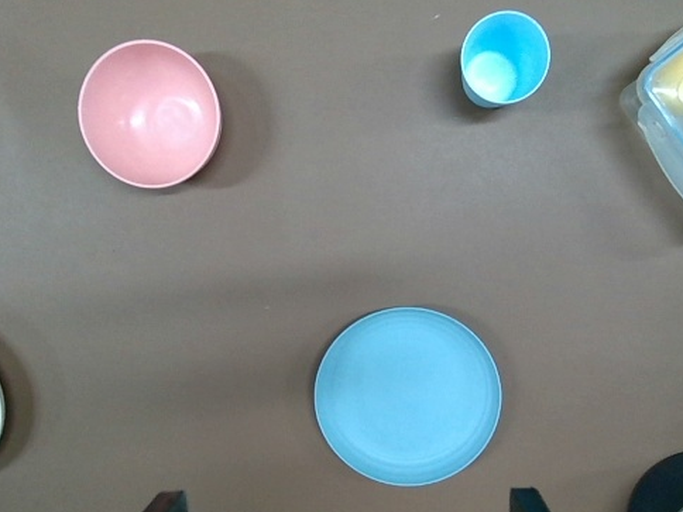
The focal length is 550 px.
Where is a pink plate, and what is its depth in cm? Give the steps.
Pixel: (150, 109)
Endpoints: (100, 163), (197, 65)
Apparent size = √((197 - 100)² + (163 - 65)²) = 138 px
Real size ≈ 13.7 cm
Distance from the camera = focal length · real size / apparent size = 550 · 13.7 / 138 = 54.6 cm
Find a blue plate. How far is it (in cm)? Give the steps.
Pixel: (407, 384)
Endpoints: (315, 397), (500, 397)
Apparent size = 500 - 315 = 185 px
Real size ≈ 20.2 cm
Distance from the camera = focal length · real size / apparent size = 550 · 20.2 / 185 = 60.1 cm
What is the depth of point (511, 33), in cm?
52.3
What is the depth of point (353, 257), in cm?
58.8
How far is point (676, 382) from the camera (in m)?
0.598
